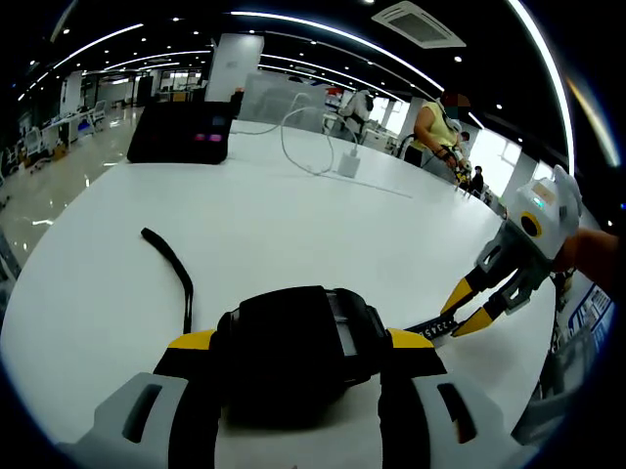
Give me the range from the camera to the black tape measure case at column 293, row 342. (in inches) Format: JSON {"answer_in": 2.8}
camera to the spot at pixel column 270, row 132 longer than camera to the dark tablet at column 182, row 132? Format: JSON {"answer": true}
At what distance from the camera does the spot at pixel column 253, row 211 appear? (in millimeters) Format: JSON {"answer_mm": 278}
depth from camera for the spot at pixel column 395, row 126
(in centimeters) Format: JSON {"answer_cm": 527.4}
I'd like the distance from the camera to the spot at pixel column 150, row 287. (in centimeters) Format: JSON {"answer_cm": 14.4}
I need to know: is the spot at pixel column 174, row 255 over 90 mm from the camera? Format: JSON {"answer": true}
